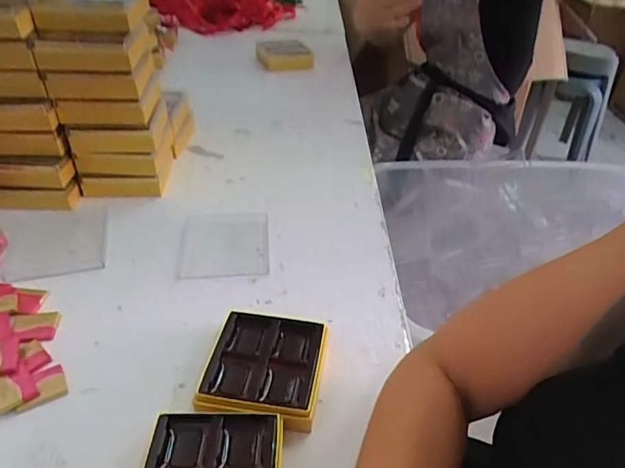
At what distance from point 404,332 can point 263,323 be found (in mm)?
144

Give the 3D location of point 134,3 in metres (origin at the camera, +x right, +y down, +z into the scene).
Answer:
(-0.255, -0.332, 0.727)

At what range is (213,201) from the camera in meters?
0.661

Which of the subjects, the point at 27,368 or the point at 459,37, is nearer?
the point at 27,368

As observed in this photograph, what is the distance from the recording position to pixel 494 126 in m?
1.160

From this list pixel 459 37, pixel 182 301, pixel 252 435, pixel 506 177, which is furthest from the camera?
pixel 459 37

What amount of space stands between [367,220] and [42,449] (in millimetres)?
425

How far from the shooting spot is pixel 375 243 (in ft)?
2.003

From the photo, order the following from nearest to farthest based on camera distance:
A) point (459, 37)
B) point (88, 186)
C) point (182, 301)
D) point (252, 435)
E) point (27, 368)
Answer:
point (252, 435)
point (27, 368)
point (182, 301)
point (88, 186)
point (459, 37)

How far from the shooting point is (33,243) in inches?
23.11

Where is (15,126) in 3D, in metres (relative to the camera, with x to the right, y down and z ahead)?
(-0.344, -0.125, 0.596)

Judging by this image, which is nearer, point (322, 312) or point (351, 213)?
point (322, 312)

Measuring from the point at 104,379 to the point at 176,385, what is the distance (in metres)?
0.065

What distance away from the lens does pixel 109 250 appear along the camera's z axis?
1.887 ft

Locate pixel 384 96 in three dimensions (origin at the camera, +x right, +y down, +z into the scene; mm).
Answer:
(188, -355, 1273)

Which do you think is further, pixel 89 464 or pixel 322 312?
pixel 322 312

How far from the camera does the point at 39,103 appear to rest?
58.9 centimetres

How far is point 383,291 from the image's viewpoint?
54.5cm

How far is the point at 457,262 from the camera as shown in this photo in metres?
0.886

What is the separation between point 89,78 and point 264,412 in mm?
421

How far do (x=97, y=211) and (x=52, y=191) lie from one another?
57 millimetres

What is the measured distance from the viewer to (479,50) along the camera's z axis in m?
1.050

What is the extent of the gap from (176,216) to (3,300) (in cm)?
20.3
